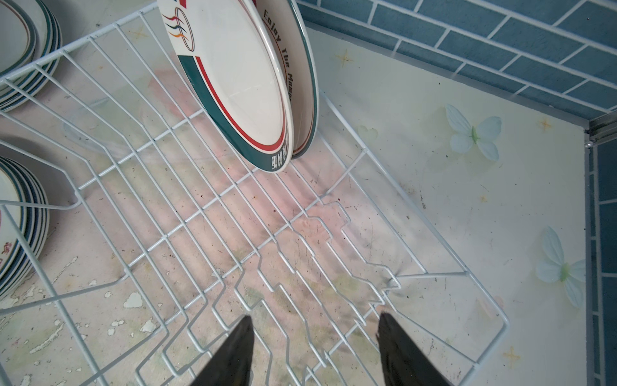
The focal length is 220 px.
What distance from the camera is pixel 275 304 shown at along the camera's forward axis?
0.286 metres

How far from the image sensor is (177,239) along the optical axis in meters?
0.289

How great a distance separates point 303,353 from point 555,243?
426mm

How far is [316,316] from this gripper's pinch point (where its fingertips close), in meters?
0.214

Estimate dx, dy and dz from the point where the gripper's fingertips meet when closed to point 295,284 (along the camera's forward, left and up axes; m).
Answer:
(0.198, 0.023, -0.053)

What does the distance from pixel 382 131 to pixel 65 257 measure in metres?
0.465

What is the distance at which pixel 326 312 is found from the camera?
0.287 meters

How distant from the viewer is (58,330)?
0.842 feet

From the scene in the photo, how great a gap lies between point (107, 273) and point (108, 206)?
0.082 m

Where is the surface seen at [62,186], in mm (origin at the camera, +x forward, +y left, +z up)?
(288, 333, 20)

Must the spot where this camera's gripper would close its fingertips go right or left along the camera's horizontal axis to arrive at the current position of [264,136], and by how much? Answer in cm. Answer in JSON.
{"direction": "left", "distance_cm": 5.7}

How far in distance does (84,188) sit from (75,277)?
0.352 feet

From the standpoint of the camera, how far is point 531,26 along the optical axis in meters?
0.320

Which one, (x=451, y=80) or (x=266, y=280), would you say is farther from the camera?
(x=451, y=80)

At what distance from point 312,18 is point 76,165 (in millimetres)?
431

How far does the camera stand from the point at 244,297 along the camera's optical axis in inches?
11.17

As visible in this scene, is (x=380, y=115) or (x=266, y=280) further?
(x=380, y=115)

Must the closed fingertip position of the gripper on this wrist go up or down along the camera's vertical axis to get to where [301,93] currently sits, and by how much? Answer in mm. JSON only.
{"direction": "up", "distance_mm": 140}

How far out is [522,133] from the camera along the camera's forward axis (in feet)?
1.257

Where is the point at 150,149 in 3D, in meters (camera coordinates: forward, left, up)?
(0.309, 0.232, 0.071)

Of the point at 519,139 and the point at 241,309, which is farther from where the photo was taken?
the point at 519,139

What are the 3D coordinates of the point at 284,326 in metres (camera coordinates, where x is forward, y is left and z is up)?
(0.282, 0.038, -0.150)

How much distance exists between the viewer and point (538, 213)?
0.355 m

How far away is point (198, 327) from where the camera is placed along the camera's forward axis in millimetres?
272

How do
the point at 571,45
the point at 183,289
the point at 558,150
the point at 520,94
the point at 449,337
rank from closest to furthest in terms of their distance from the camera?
the point at 183,289, the point at 449,337, the point at 571,45, the point at 558,150, the point at 520,94

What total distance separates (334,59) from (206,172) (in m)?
0.274

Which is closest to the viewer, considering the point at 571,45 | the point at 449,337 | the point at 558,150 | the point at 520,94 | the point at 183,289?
the point at 183,289
